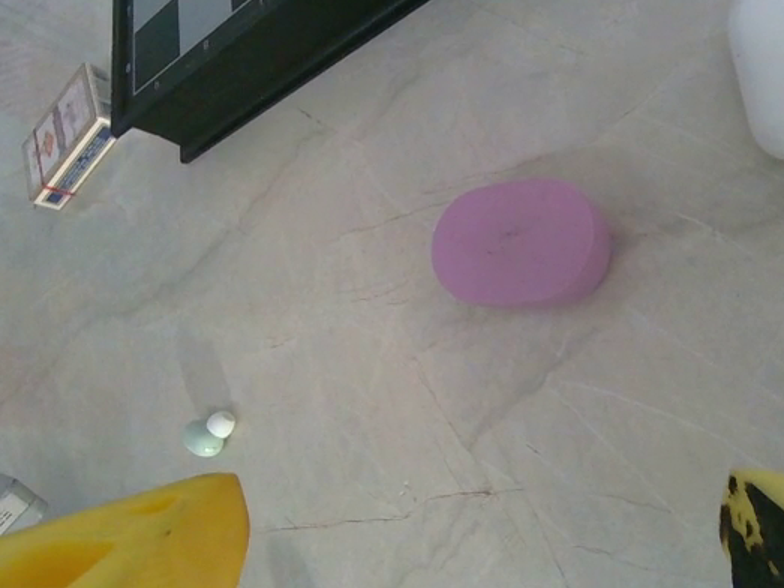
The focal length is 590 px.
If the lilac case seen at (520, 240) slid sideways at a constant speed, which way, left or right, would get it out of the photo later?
Left
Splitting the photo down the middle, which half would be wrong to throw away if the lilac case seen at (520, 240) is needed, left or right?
Right
